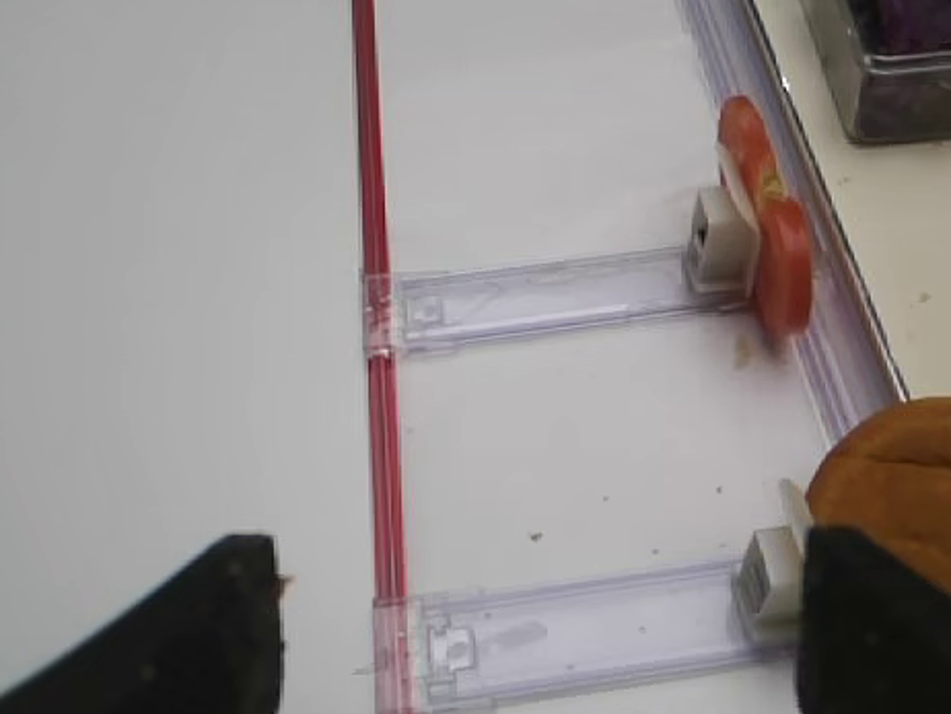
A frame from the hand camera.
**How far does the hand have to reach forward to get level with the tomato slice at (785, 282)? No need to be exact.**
~23cm

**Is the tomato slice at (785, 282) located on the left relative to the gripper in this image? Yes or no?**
No

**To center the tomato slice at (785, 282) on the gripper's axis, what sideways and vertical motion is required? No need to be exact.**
9cm right / 3cm down

